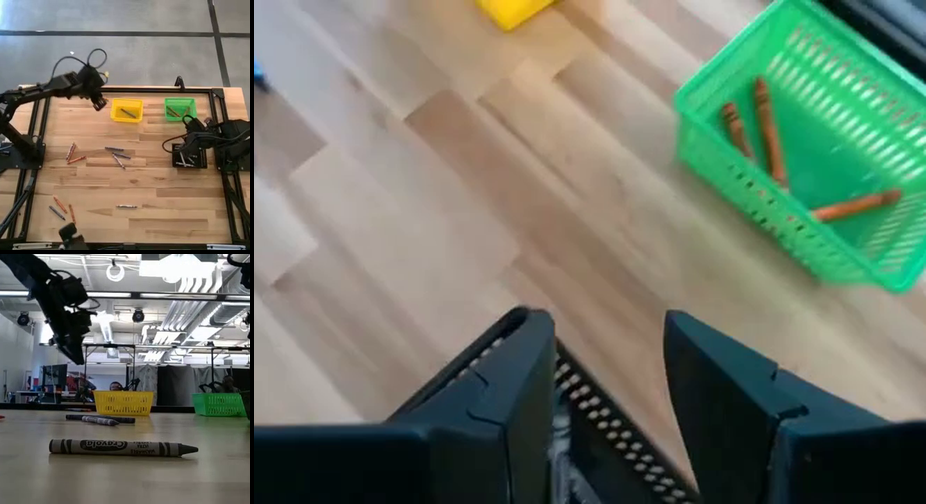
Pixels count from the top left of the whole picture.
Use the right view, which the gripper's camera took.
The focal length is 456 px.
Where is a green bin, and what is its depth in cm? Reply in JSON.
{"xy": [831, 154], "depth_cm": 29.9}
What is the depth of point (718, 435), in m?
0.08
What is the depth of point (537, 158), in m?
0.29
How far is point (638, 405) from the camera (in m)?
0.25
